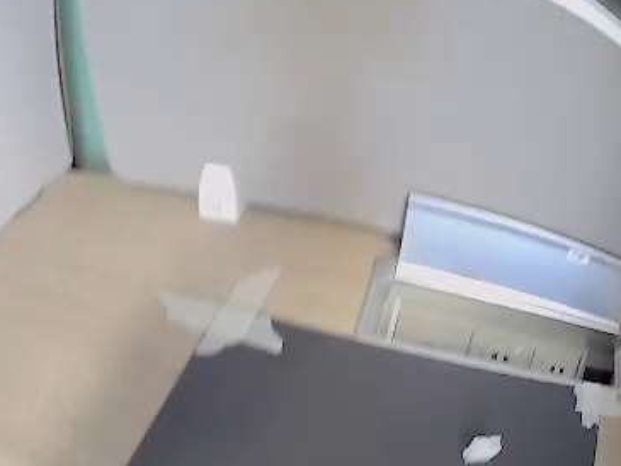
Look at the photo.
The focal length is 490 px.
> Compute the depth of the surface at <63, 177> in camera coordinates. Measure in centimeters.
56.9
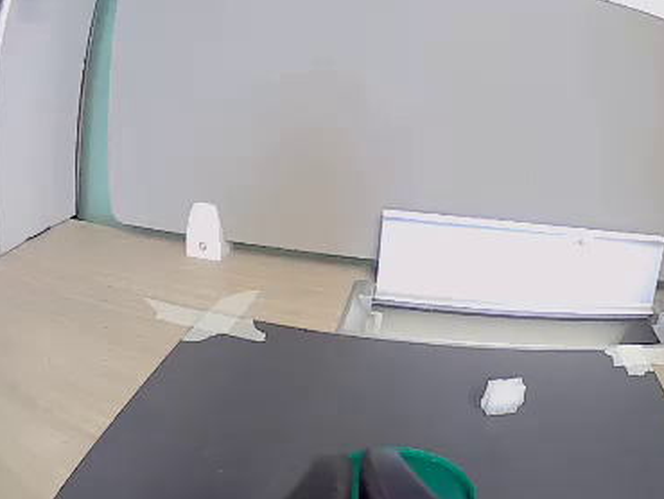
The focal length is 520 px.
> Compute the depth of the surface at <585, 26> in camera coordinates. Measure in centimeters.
39.0
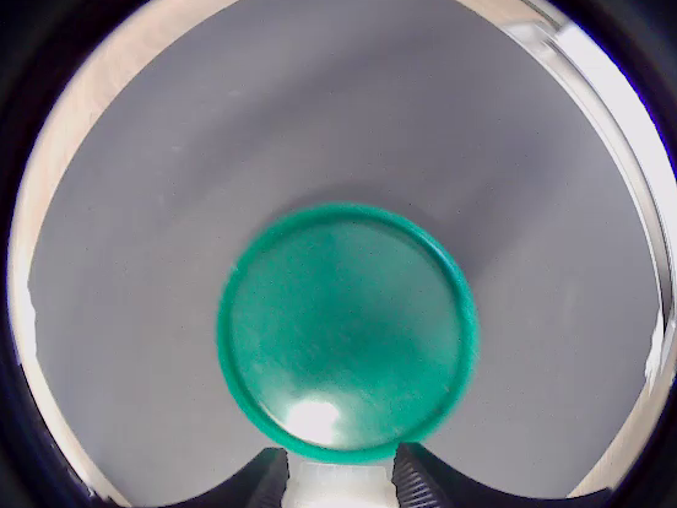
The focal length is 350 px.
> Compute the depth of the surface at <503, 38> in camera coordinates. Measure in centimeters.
12.4
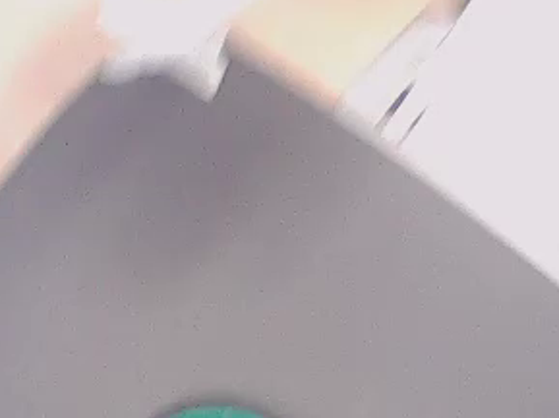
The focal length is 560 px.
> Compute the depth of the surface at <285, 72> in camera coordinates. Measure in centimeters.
27.4
